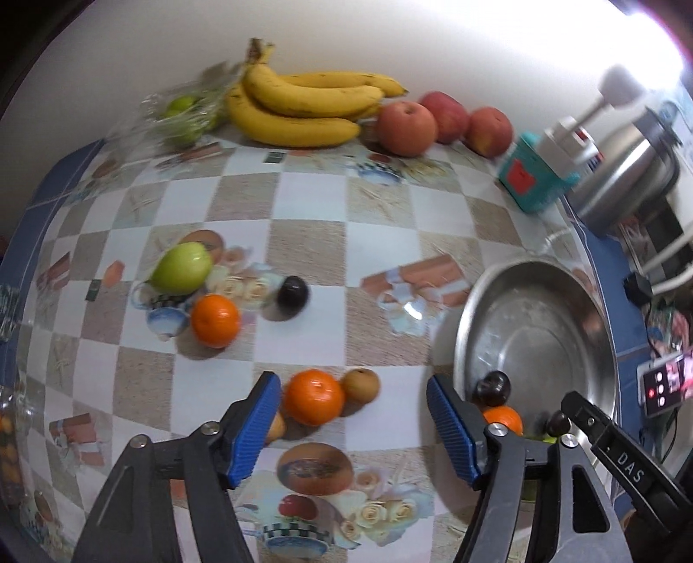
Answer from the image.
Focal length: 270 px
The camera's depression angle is 64°.
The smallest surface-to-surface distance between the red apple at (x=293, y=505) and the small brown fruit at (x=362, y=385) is 8 cm.
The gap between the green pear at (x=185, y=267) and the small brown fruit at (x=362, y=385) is 12 cm.
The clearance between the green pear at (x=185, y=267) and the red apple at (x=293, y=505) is 16 cm.
